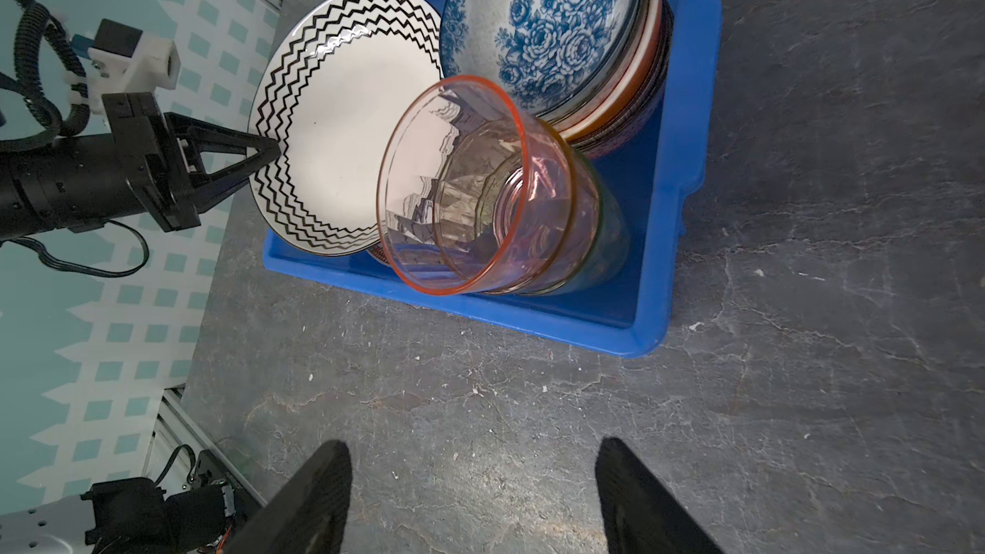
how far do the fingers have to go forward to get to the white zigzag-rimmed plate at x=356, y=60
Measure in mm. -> 306 millimeters
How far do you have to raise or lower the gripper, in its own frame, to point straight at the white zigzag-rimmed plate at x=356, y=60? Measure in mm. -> up 80 millimeters
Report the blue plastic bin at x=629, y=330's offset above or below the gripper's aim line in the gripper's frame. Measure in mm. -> down 21 millimeters
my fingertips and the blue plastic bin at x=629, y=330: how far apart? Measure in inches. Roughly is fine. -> 4 inches
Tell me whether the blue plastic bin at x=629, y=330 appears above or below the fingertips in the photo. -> above
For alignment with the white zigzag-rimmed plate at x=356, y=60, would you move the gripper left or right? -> left
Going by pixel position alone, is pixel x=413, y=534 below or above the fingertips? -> below
